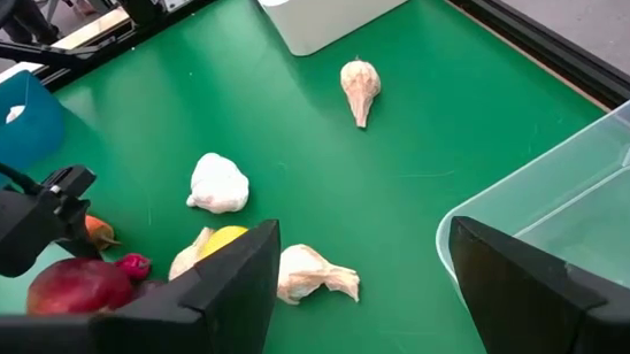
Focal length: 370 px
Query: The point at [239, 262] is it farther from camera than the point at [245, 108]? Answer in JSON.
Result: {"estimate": false}
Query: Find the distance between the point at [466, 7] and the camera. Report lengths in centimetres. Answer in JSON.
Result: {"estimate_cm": 42.3}
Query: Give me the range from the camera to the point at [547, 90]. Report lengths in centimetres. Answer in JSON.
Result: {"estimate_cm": 33.5}
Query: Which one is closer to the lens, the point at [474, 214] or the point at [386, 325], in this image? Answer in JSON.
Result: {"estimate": "point at [474, 214]"}
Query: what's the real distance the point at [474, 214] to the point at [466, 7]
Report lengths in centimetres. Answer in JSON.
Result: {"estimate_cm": 30.5}
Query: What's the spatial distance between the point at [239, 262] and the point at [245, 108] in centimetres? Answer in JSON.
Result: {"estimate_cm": 40.2}
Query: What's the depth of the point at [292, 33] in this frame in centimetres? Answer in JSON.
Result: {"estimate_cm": 44.6}
